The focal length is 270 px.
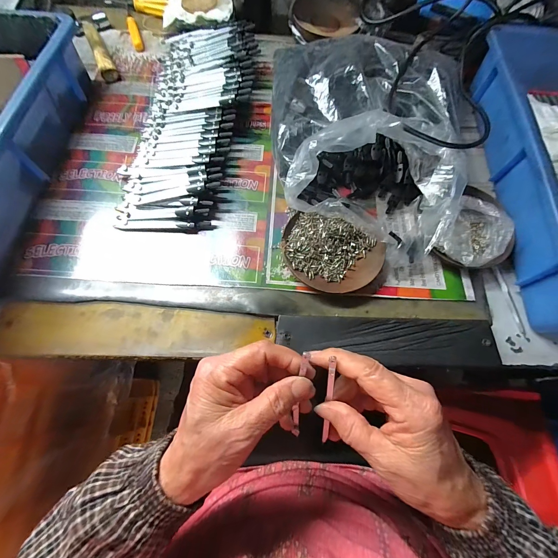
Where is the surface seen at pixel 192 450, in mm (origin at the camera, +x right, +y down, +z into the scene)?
(-55, 109, 173)

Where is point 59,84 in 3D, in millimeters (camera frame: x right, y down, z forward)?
(-279, -247, 344)

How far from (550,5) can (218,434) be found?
0.76 metres

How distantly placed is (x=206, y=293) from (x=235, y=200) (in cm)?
13.1

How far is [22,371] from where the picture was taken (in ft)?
1.35

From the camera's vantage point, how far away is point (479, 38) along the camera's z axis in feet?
1.30

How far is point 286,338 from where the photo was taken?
0.914ft

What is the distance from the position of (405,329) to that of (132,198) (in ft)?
1.16

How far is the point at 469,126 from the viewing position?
0.40 metres

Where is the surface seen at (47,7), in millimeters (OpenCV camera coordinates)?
(-382, -449, 447)

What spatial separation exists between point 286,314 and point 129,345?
0.540ft

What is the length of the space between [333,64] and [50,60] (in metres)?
0.35

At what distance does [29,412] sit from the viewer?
1.445 ft

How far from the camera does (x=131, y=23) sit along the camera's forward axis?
453mm

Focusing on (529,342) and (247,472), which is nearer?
(529,342)

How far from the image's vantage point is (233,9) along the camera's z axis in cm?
45.8

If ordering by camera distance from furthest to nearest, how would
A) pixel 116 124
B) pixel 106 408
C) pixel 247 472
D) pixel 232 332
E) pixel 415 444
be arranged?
pixel 106 408 > pixel 116 124 > pixel 247 472 > pixel 232 332 > pixel 415 444

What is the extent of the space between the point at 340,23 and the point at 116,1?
16.01 inches

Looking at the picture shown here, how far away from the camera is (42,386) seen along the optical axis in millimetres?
455

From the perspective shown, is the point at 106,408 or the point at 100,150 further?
the point at 106,408

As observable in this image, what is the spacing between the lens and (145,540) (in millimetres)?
174

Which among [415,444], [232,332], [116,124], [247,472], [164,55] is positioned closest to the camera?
[415,444]

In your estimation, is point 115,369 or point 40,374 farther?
point 115,369
